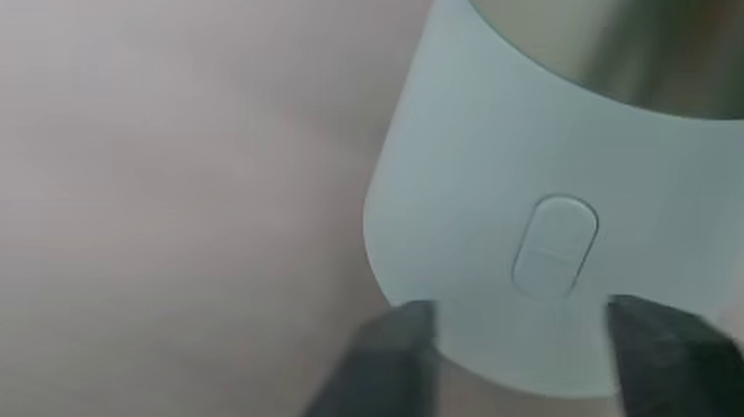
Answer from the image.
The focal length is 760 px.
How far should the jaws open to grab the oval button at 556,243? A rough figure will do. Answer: Around 1 centimetre.
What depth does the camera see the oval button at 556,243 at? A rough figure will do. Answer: Around 12 centimetres.
